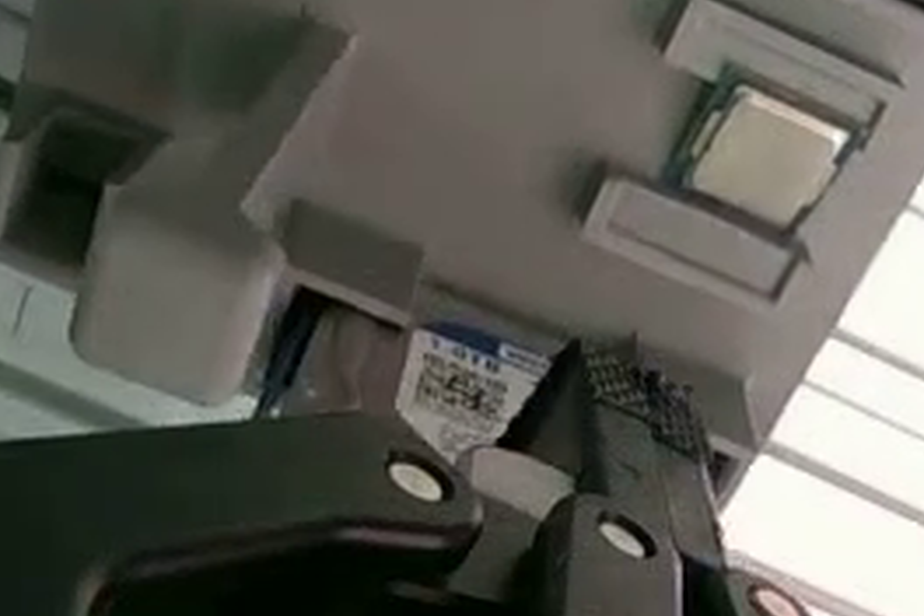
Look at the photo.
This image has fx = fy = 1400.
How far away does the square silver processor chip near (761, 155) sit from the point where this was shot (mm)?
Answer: ~338 mm
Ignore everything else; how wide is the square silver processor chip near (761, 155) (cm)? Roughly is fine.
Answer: ~3 cm
